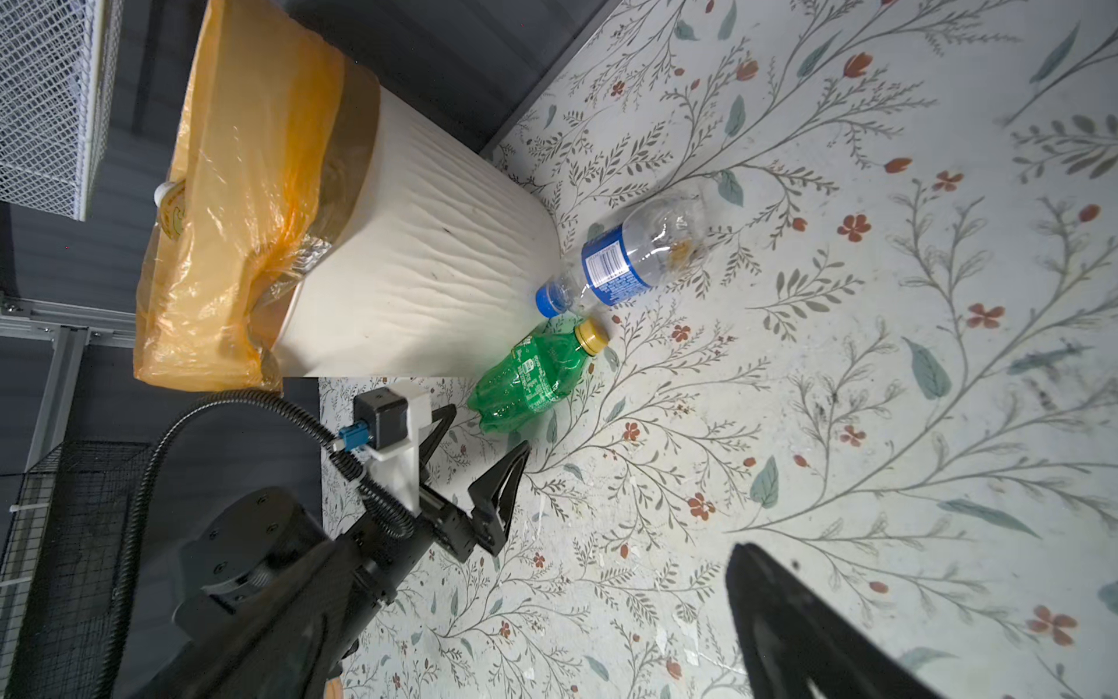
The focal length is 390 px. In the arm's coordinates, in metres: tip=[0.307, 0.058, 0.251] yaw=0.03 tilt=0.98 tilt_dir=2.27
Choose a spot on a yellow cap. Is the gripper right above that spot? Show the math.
Yellow cap: pixel (591, 336)
Going straight down, the gripper lands at: (774, 484)
Error right in the image ≈ -0.125 m
Error up in the image ≈ 0.114 m
Image right, in the arm's axes = (cos(yaw), sin(yaw)) = (cos(0.03), sin(0.03)) = (1.000, 0.030)
Image up, in the arm's axes = (-sin(yaw), cos(yaw)) = (-0.030, 1.000)
Move = error right × image right + error up × image up = -0.125 × (1.000, 0.030) + 0.114 × (-0.030, 1.000) = (-0.128, 0.110) m
Goal = tip + move = (0.307, 0.058) + (-0.128, 0.110) = (0.179, 0.168) m
Distance to move = √((-0.128)² + 0.110²) = 0.169 m
Lined up (within 0.02 m)? 0.169 ≥ 0.02, so no
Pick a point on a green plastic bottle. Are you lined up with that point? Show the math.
Green plastic bottle: pixel (537, 374)
Going straight down, the gripper lands at: (774, 484)
Error right in the image ≈ -0.179 m
Error up in the image ≈ 0.086 m
Image right, in the arm's axes = (cos(yaw), sin(yaw)) = (cos(0.03), sin(0.03)) = (1.000, 0.030)
Image up, in the arm's axes = (-sin(yaw), cos(yaw)) = (-0.030, 1.000)
Move = error right × image right + error up × image up = -0.179 × (1.000, 0.030) + 0.086 × (-0.030, 1.000) = (-0.182, 0.081) m
Goal = tip + move = (0.307, 0.058) + (-0.182, 0.081) = (0.125, 0.139) m
Distance to move = √((-0.182)² + 0.081²) = 0.199 m
Lined up (within 0.02 m)? 0.199 ≥ 0.02, so no
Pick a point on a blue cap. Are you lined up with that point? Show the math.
Blue cap: pixel (545, 304)
Going straight down, the gripper lands at: (774, 484)
Error right in the image ≈ -0.166 m
Error up in the image ≈ 0.148 m
Image right, in the arm's axes = (cos(yaw), sin(yaw)) = (cos(0.03), sin(0.03)) = (1.000, 0.030)
Image up, in the arm's axes = (-sin(yaw), cos(yaw)) = (-0.030, 1.000)
Move = error right × image right + error up × image up = -0.166 × (1.000, 0.030) + 0.148 × (-0.030, 1.000) = (-0.170, 0.143) m
Goal = tip + move = (0.307, 0.058) + (-0.170, 0.143) = (0.137, 0.201) m
Distance to move = √((-0.170)² + 0.143²) = 0.222 m
Lined up (within 0.02 m)? 0.222 ≥ 0.02, so no
